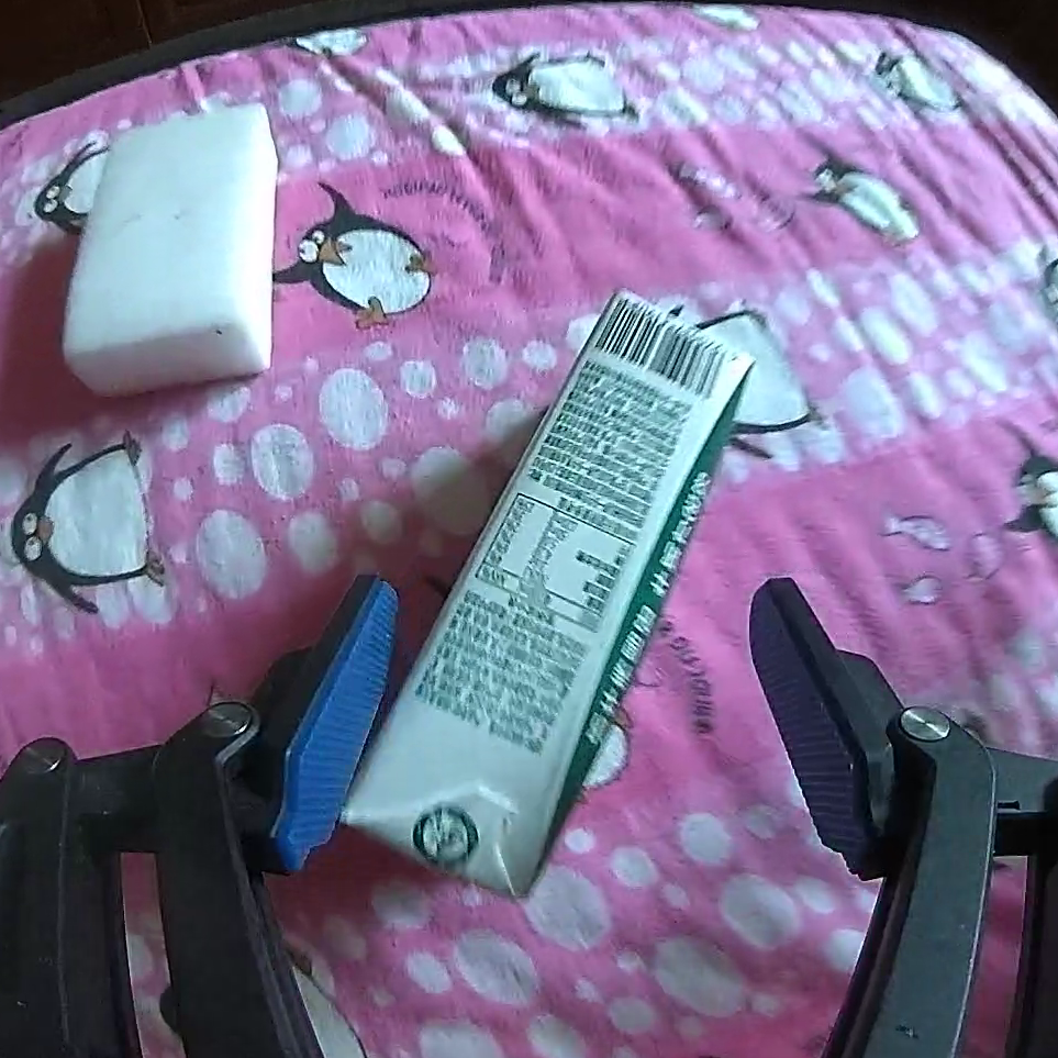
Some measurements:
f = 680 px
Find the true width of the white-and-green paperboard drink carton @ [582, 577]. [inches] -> Looks like 1.4 inches.
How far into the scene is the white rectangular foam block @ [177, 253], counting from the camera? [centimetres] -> It's about 15.9 centimetres away.
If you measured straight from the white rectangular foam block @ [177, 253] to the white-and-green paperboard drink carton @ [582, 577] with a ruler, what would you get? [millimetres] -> Close to 139 millimetres.
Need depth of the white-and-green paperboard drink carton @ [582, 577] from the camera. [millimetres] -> 118 millimetres or so.
